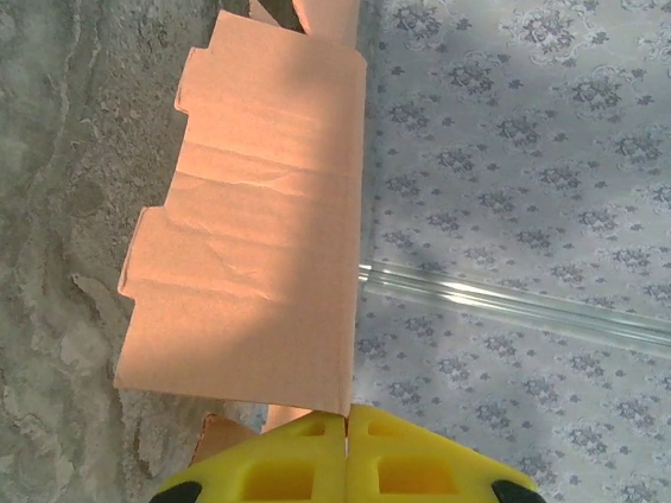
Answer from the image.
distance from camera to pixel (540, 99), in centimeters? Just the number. 51.0
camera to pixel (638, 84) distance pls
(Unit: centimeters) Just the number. 47.1
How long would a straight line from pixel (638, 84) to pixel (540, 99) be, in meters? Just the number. 0.091
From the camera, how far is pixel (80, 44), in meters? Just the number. 0.128
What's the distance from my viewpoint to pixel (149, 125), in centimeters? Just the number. 16.2
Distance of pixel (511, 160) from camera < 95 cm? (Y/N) Y
